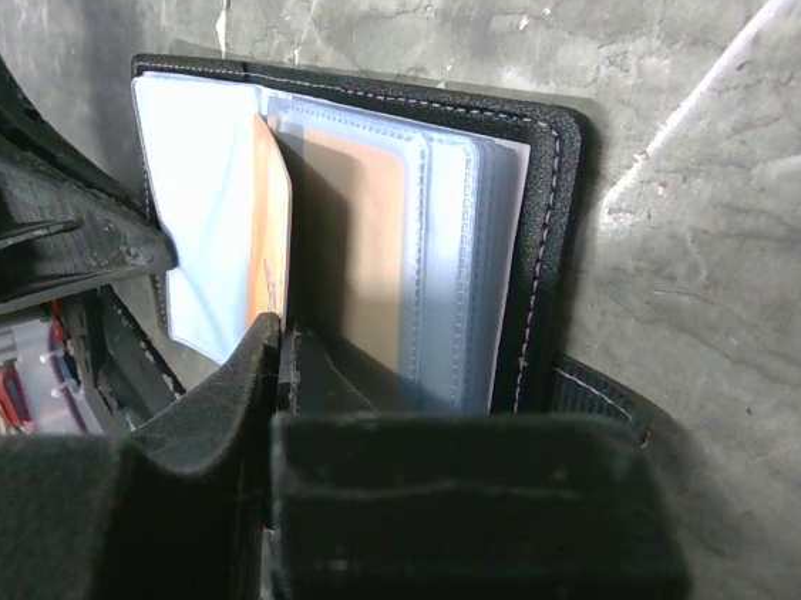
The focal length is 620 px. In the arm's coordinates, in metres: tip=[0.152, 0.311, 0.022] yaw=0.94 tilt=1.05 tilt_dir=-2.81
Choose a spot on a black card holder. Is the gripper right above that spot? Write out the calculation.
Black card holder: pixel (538, 124)
Going straight down, the gripper lands at: (343, 315)
Gap right in the image ~ 0.054 m
Gap up in the image ~ 0.055 m
Image right, in the arm's axes = (cos(yaw), sin(yaw)) = (cos(0.94), sin(0.94)) = (0.590, 0.808)
Image up, in the arm's axes = (-sin(yaw), cos(yaw)) = (-0.808, 0.590)
Move = gap right * image right + gap up * image up = 0.054 * (0.590, 0.808) + 0.055 * (-0.808, 0.590) = (-0.013, 0.076) m
New position = tip + move = (0.152, 0.311) + (-0.013, 0.076) = (0.139, 0.387) m
Distance to move = sqrt((-0.013)**2 + 0.076**2) = 0.077 m
Lined up (within 0.02 m)? 0.077 >= 0.02, so no
